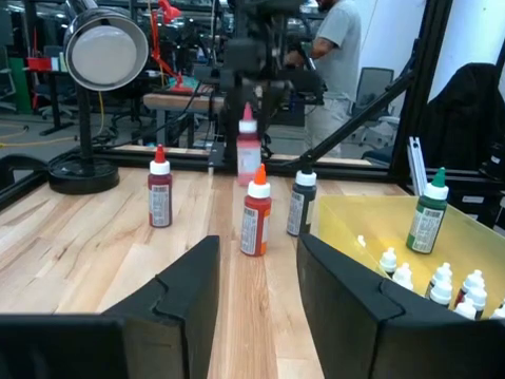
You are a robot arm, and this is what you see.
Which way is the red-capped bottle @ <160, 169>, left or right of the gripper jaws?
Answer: Left
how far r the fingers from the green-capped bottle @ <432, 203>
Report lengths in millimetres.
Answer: 435 mm
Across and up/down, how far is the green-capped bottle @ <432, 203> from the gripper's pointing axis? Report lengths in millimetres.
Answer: 261 mm to the right and 114 mm down
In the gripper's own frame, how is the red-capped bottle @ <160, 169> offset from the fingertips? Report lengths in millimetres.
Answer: 109 mm to the left, 78 mm down and 365 mm forward
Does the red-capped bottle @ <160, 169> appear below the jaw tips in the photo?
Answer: No
